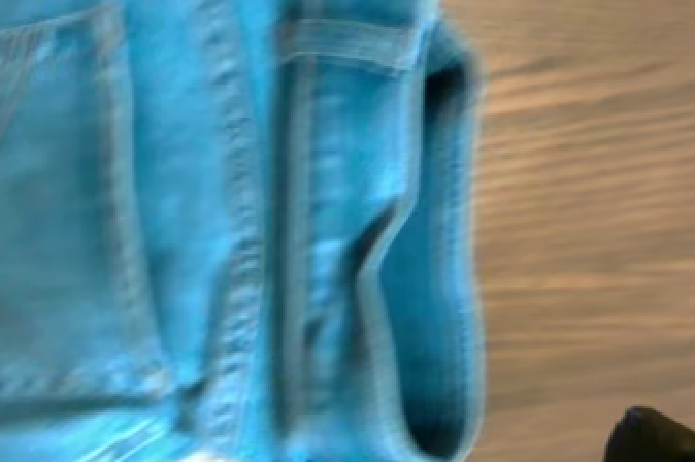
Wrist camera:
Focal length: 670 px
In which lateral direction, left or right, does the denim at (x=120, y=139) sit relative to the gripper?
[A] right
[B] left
[B]
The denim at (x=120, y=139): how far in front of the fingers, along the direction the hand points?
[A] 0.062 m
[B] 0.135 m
[B]
